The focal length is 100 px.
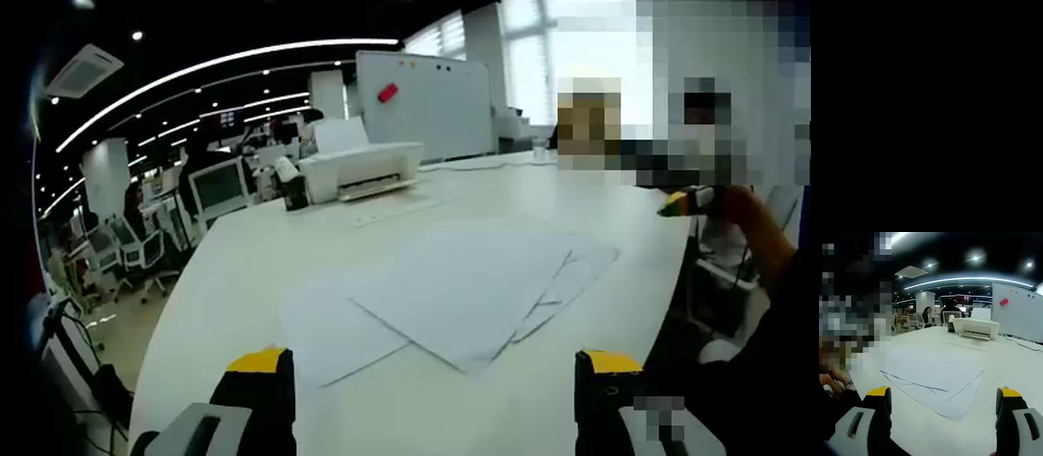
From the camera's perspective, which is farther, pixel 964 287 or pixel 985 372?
pixel 964 287

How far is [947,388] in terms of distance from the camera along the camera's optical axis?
0.256m

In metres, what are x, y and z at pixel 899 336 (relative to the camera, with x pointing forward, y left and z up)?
(0.828, 0.276, 0.063)

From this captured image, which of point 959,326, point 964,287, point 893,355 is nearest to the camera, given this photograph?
point 893,355

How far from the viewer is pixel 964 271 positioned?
9.582 feet

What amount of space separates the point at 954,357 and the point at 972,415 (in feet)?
0.970

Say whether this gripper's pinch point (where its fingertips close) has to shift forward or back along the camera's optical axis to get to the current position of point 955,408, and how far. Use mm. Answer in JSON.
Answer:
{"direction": "forward", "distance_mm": 62}

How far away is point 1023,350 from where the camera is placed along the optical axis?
0.470m

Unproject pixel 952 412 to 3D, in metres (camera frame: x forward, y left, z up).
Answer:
(0.176, -0.042, -0.153)

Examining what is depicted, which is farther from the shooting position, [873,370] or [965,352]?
[965,352]

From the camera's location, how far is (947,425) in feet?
0.474

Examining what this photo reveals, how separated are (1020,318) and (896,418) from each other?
1.282m

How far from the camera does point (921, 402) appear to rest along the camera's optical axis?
0.210m

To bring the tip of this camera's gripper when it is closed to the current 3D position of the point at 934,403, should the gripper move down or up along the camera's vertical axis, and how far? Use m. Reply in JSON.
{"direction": "down", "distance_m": 0.087}

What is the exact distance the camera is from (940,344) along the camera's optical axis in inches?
24.42

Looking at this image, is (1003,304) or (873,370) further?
(1003,304)

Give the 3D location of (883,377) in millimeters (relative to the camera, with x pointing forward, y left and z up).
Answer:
(305, 170, -113)

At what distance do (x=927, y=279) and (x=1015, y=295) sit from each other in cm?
424.0

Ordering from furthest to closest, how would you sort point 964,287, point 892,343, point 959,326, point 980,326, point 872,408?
point 964,287
point 959,326
point 980,326
point 892,343
point 872,408

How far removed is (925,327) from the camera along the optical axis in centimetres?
313.4

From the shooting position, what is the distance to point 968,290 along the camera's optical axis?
4.817 metres

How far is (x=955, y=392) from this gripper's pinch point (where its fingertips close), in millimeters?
140

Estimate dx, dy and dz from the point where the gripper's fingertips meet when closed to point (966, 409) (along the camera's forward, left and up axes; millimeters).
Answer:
(54, -49, -95)

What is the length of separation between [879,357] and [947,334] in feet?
1.993

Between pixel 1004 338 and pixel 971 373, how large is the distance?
2.508ft

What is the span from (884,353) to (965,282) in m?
5.344

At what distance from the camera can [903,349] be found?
0.552 m
